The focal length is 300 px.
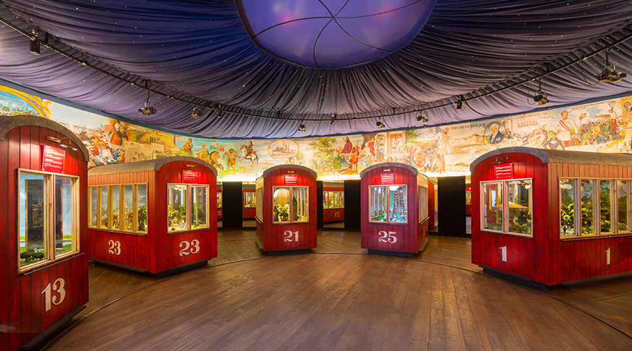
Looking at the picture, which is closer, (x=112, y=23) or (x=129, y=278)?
(x=112, y=23)

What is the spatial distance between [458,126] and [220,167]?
11.1 meters

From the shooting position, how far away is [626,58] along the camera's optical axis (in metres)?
6.38

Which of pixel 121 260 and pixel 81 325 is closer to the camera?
pixel 81 325

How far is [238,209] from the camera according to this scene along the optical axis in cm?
1551

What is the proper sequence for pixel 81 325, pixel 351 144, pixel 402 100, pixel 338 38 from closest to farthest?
pixel 81 325
pixel 338 38
pixel 402 100
pixel 351 144

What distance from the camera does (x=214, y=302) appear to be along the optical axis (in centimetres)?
529

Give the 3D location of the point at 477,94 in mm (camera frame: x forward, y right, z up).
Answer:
(9219, 5022, 2542)

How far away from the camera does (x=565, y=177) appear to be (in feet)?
19.4

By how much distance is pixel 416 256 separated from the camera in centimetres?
886

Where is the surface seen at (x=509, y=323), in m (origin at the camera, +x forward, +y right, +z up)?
(4.40, 2.87, -2.20)

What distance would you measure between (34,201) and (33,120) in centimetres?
101

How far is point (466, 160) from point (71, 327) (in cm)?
1272

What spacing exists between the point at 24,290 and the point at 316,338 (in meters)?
3.56

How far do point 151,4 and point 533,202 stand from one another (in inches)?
304

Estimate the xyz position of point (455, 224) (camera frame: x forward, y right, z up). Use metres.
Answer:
(12.90, 6.07, -2.13)

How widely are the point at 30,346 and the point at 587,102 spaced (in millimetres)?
14002

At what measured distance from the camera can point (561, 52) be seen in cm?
615

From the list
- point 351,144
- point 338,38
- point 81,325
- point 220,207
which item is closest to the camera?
point 81,325

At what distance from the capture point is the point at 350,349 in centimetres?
372

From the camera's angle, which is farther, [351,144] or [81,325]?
[351,144]

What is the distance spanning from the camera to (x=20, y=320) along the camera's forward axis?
3383 millimetres

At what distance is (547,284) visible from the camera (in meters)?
5.72
